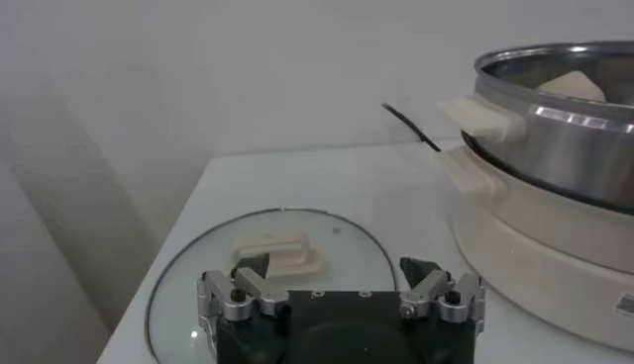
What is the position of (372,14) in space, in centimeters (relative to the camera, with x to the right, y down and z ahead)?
(9.4, -29.3, 56.2)

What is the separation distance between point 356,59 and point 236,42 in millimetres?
219

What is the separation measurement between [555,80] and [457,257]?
0.24 m

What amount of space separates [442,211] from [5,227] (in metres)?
0.72

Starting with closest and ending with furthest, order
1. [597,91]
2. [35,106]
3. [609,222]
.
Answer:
1. [609,222]
2. [597,91]
3. [35,106]

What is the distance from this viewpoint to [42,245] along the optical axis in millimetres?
615

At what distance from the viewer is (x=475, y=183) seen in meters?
0.31

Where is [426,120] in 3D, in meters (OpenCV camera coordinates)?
(0.222, -0.130, 0.669)

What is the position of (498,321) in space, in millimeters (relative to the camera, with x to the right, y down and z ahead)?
(184, 142, 331)

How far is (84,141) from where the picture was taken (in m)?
0.66

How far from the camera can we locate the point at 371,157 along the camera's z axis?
0.64m

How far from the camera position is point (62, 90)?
23.88 inches

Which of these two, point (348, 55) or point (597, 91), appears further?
point (348, 55)

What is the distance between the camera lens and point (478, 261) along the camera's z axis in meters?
0.37

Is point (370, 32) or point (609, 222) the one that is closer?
point (609, 222)

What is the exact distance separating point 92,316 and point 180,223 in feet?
1.47

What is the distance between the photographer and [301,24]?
0.57 m

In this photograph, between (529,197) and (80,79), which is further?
(80,79)

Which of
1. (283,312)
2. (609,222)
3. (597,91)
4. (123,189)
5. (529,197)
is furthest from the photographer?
(123,189)

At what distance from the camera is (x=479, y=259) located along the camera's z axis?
37.2cm

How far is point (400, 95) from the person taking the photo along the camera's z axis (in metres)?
0.64

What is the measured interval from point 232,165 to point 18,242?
1.279ft

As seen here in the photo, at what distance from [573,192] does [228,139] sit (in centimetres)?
57.7
